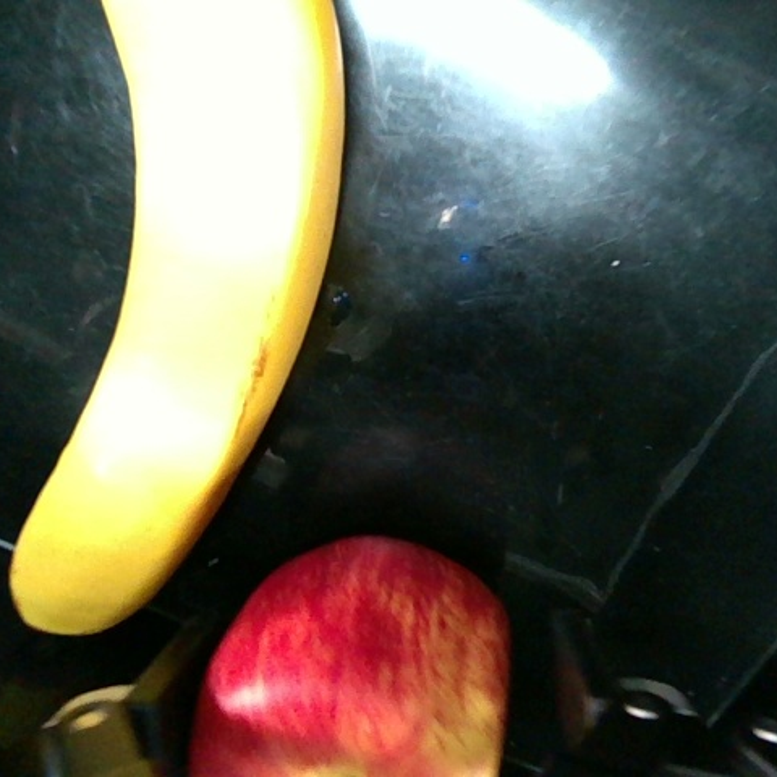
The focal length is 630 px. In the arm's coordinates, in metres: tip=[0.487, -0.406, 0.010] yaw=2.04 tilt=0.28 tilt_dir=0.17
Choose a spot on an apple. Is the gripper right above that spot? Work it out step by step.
Apple: at (358, 664)
Spot straight below the gripper: (397, 599)
Error right in the image ≈ 0.000 m
Error up in the image ≈ 0.026 m (measured parallel to the ground, though from here the point appears below the landing spot)
Image right, in the arm's axes = (cos(yaw), sin(yaw)) = (cos(2.04), sin(2.04)) = (-0.452, 0.892)
Image up, in the arm's axes = (-sin(yaw), cos(yaw)) = (-0.892, -0.452)
Move = error right × image right + error up × image up = 0.000 × (-0.452, 0.892) + 0.026 × (-0.892, -0.452) = (-0.023, -0.012) m
Target = tip + move = (0.487, -0.406) + (-0.023, -0.012) = (0.464, -0.418) m
Distance to move = √((-0.023)² + (-0.012)²) = 0.026 m
Lined up (within 0.02 m)? 0.026 ≥ 0.02, so no
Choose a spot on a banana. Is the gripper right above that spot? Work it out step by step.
Banana: at (233, 80)
Spot straight below the gripper: (397, 599)
Error right in the image ≈ -0.019 m
Error up in the image ≈ 0.128 m
Image right, in the arm's axes = (cos(yaw), sin(yaw)) = (cos(2.04), sin(2.04)) = (-0.452, 0.892)
Image up, in the arm's axes = (-sin(yaw), cos(yaw)) = (-0.892, -0.452)
Move = error right × image right + error up × image up = -0.019 × (-0.452, 0.892) + 0.128 × (-0.892, -0.452) = (-0.106, -0.075) m
Target = tip + move = (0.487, -0.406) + (-0.106, -0.075) = (0.381, -0.481) m
Distance to move = √((-0.106)² + (-0.075)²) = 0.130 m
Lined up (within 0.02 m)? 0.130 ≥ 0.02, so no
